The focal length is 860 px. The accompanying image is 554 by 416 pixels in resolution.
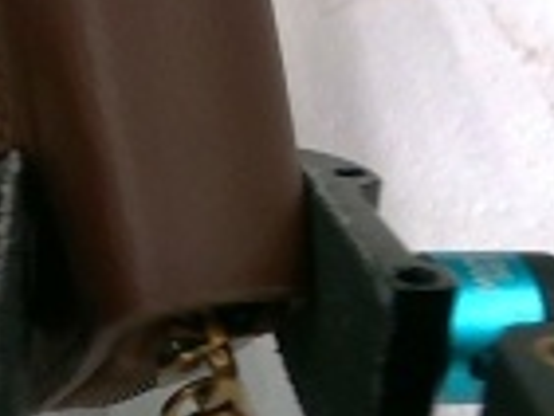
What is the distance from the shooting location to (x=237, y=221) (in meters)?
0.096

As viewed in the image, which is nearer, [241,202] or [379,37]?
[241,202]

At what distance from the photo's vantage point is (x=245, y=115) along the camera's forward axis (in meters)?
0.099

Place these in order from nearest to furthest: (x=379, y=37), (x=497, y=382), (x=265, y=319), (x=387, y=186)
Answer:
(x=497, y=382), (x=265, y=319), (x=387, y=186), (x=379, y=37)

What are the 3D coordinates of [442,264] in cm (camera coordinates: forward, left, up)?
(9.1, -1.6, -0.6)

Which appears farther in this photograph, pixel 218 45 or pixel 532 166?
pixel 532 166

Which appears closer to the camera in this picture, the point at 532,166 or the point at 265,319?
the point at 265,319

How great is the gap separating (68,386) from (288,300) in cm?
2.8

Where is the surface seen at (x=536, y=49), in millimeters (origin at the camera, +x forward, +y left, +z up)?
(184, -49, 31)

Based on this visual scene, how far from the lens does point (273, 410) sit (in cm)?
13.1

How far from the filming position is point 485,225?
0.521 feet

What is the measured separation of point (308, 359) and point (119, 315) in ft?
0.076

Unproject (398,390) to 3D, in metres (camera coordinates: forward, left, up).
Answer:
(0.084, -0.011, -0.017)

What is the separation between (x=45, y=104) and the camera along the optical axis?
9.6 cm

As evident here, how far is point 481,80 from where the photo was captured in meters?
0.180

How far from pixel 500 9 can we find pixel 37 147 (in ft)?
0.402

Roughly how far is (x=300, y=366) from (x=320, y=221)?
0.018 metres

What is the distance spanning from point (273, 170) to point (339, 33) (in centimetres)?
9.8

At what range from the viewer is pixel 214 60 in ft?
0.319

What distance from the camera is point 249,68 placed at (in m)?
0.099

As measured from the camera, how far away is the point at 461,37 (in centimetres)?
18.8

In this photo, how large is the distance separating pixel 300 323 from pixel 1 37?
5.0cm

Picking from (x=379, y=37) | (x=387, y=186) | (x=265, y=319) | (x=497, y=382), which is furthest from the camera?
(x=379, y=37)
